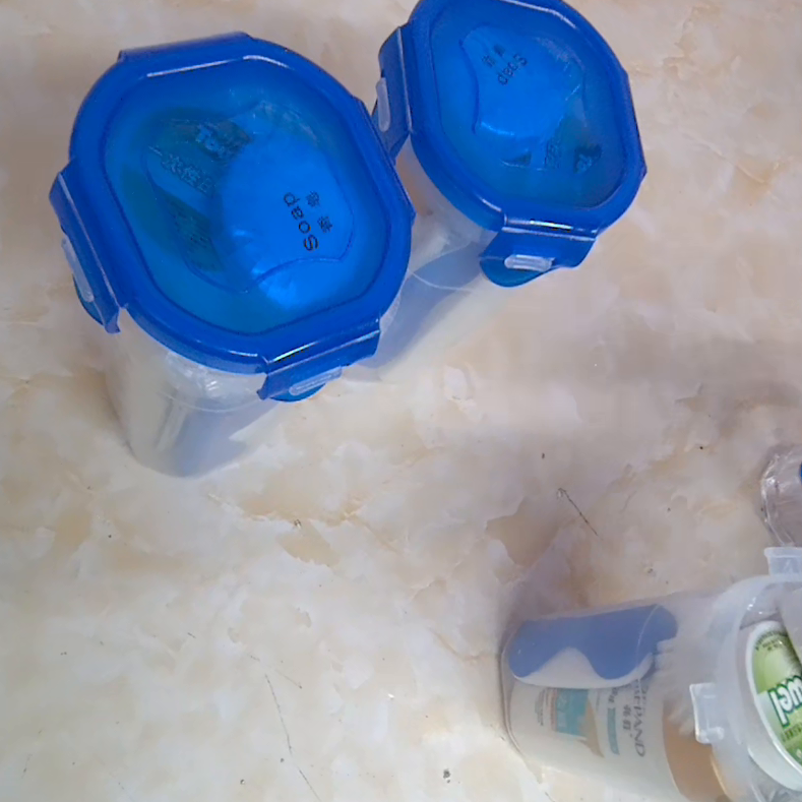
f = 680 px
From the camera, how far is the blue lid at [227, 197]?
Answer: 6.5 in.
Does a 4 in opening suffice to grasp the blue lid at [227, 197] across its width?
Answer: Yes.
